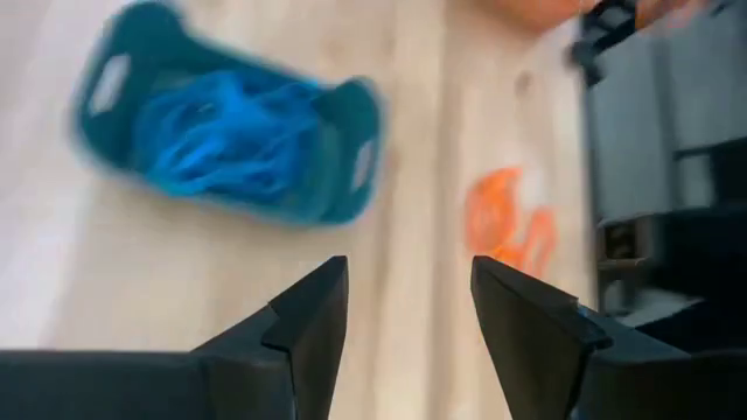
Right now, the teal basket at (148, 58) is 21.2 cm from the gripper tips.
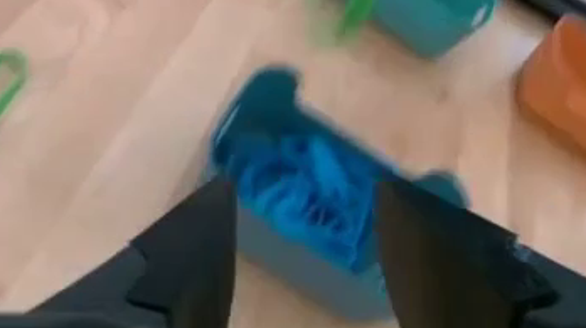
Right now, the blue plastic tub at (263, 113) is 24.2 cm from the gripper tips.
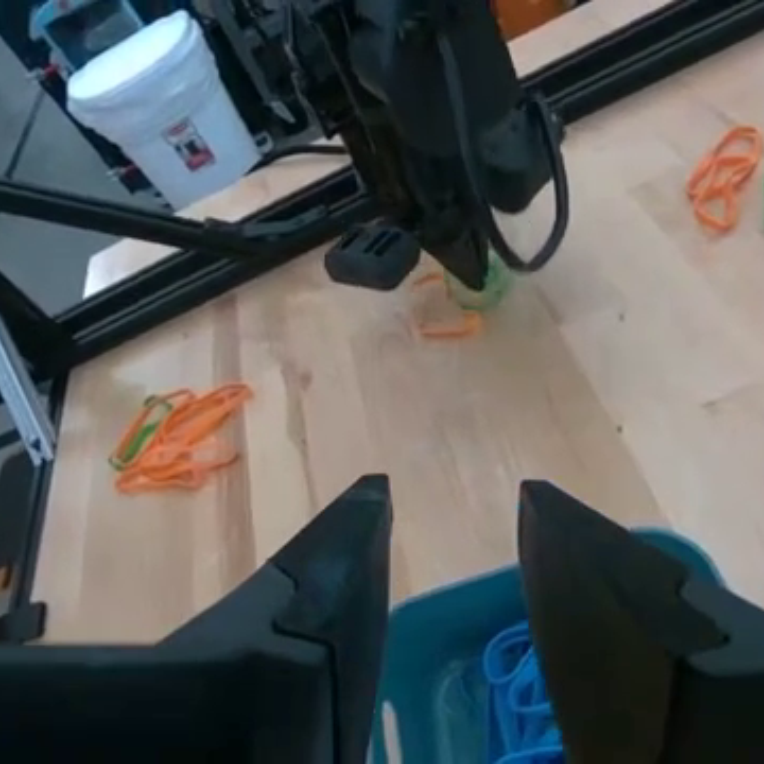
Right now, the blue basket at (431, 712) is 26.1 cm from the gripper tips.
